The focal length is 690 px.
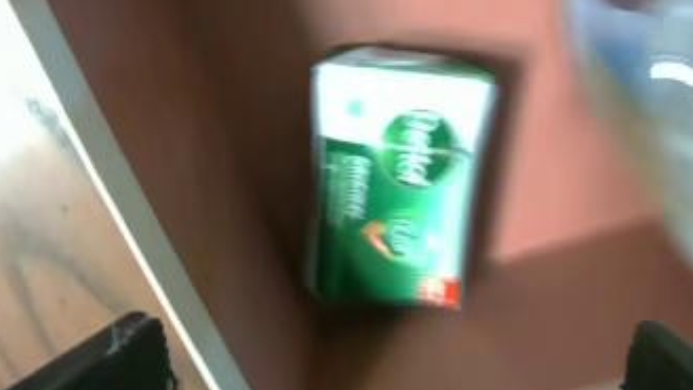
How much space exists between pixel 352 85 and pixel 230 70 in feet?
0.171

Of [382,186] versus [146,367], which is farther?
[382,186]

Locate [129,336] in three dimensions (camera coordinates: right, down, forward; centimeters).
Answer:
(-2.7, 1.7, 8.8)

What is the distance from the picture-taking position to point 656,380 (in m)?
0.084

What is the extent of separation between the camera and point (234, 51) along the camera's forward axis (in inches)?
9.43

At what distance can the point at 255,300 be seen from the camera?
231mm

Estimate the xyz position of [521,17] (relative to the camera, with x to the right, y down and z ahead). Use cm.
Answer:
(6.0, -6.1, 22.7)

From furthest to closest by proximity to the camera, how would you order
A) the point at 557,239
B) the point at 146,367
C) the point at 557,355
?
the point at 557,239 > the point at 557,355 > the point at 146,367

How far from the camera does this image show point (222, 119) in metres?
0.248

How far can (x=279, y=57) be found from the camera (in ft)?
0.787

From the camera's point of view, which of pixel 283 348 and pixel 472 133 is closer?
pixel 472 133

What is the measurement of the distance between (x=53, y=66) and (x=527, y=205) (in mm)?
171

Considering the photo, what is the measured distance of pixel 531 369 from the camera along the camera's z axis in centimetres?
21.3

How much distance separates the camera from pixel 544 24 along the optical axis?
227 millimetres

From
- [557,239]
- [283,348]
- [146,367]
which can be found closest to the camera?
[146,367]

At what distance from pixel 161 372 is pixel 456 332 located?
16.0 centimetres

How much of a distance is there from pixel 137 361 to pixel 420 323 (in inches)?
7.00

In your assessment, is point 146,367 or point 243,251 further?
point 243,251

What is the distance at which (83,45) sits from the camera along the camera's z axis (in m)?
0.169

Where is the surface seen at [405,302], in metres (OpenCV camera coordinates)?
(0.022, 0.039, 0.257)

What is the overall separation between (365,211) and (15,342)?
17.2 centimetres

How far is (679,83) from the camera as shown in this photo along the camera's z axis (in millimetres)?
132

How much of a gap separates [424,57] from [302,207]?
0.247 ft
